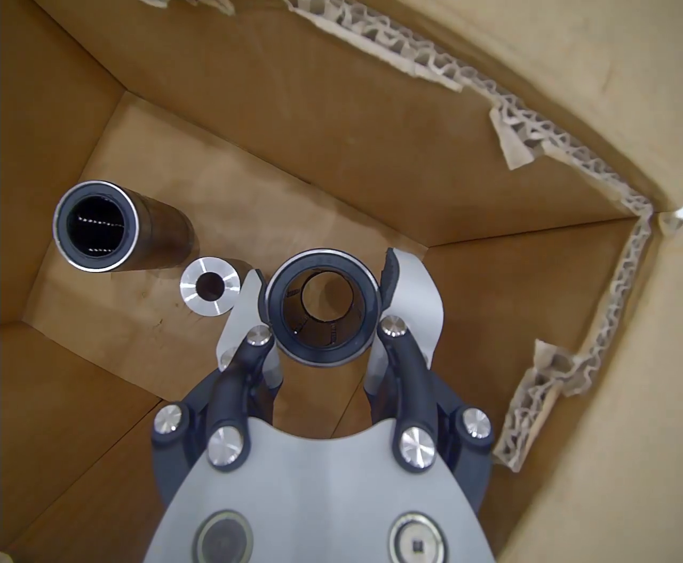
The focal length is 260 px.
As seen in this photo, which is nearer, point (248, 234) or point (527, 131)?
point (527, 131)

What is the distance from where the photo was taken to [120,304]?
0.661 ft

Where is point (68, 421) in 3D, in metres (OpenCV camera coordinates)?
(-0.166, 0.095, 0.145)

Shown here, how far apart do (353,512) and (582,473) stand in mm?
75

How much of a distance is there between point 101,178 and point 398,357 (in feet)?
0.862

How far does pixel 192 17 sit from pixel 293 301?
11.2cm

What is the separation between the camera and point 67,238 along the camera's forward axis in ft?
0.435

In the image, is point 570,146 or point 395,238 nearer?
point 570,146

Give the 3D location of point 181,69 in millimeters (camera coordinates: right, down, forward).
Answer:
(-77, -104, 123)

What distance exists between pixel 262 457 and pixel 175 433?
0.092 feet

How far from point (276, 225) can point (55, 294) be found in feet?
0.633

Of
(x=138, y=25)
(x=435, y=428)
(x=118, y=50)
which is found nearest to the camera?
(x=435, y=428)

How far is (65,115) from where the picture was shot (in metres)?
0.162

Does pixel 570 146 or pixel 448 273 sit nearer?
pixel 570 146

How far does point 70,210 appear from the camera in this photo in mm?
132

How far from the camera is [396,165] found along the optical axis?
0.381 ft

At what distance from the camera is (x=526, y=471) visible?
72 mm

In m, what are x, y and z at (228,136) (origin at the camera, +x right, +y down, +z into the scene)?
(-0.080, -0.104, 0.191)

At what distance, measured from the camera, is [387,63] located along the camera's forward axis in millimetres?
66

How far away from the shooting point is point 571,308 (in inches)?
3.04

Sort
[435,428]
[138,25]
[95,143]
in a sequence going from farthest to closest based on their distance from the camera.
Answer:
[95,143], [138,25], [435,428]

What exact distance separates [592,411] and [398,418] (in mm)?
59

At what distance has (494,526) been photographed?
0.071 metres
